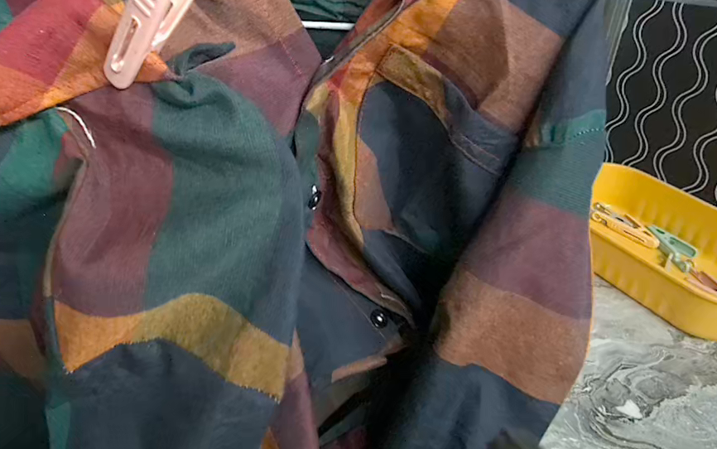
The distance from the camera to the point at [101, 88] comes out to 19 cm.
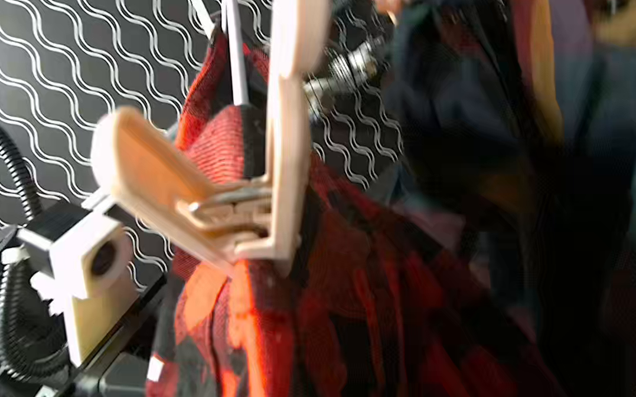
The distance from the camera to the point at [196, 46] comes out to 64 cm.
